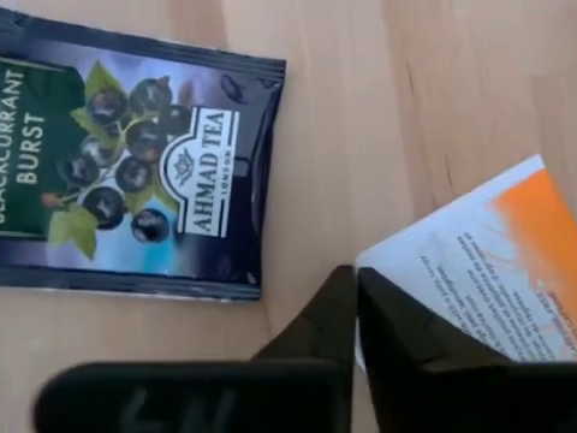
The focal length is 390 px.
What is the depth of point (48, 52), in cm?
8.2
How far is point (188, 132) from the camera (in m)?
0.09
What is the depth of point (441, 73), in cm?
10.2
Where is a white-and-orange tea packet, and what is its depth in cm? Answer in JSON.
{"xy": [494, 260], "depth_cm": 10.5}
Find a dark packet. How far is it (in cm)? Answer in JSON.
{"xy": [102, 161], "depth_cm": 8.4}
